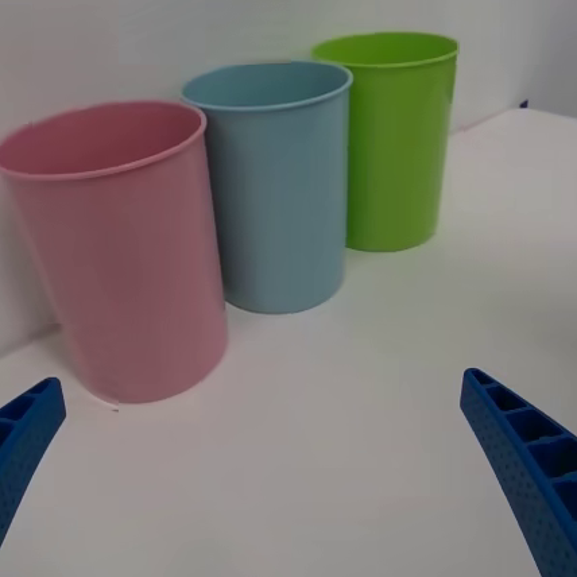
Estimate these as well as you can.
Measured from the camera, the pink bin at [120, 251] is 38.2 centimeters away.
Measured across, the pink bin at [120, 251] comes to 14.4 centimeters.
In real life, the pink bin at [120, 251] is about 26.6 centimeters long.
